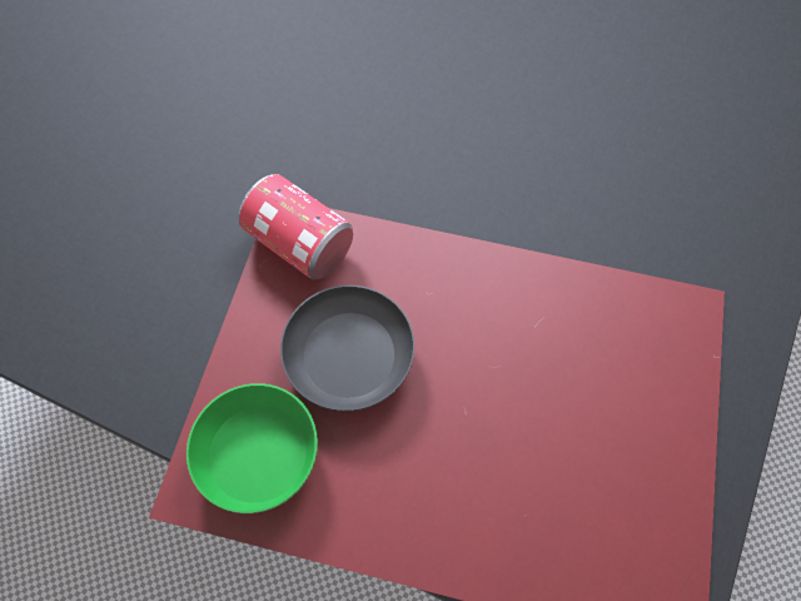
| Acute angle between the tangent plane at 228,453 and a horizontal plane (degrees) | 0 |
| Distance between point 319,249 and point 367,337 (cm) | 11 |
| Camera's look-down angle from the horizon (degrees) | 65 |
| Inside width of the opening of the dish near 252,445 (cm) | 12 |
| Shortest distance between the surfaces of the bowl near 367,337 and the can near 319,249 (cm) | 2 |
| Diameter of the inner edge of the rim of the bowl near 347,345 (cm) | 13 |
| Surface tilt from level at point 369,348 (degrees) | 0 |
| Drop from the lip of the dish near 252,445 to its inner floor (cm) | 3 |
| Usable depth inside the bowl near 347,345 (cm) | 3 |
